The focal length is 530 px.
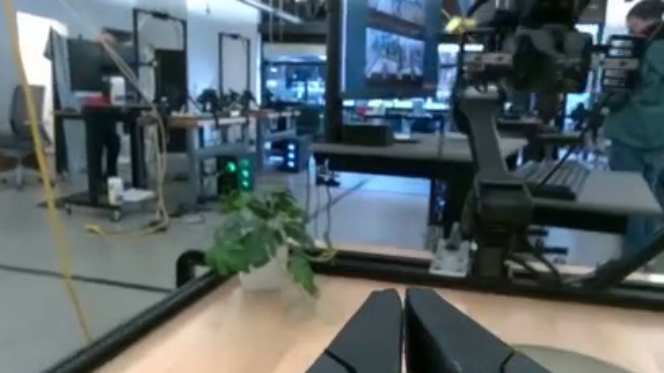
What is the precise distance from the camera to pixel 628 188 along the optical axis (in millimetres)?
1309

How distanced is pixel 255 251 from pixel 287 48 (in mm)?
4929

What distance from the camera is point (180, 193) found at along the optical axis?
4.894m

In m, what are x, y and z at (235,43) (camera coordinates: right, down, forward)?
(-0.949, -1.417, 5.324)

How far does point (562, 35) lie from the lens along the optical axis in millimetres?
530

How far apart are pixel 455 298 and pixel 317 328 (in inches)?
8.48

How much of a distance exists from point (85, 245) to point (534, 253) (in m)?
3.613

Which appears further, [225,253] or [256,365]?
[225,253]

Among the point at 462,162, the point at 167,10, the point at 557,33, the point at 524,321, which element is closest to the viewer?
the point at 557,33

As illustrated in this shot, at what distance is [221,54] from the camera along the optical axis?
17.238 feet

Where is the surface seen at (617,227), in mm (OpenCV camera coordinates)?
(607, 87, 1096)

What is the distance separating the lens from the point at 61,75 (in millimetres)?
4560

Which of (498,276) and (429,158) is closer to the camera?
(498,276)

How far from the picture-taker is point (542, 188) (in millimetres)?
1157

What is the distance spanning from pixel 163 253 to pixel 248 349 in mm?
3242

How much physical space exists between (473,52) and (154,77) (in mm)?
4643

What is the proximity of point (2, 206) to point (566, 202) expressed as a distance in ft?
15.707

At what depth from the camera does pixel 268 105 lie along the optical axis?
531.7 centimetres

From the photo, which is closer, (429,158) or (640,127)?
(429,158)

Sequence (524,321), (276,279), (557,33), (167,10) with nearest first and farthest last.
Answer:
1. (557,33)
2. (524,321)
3. (276,279)
4. (167,10)

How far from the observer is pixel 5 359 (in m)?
2.186

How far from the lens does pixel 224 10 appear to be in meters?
5.351

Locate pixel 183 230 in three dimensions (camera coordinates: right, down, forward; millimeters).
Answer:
(-1166, 351, 4187)
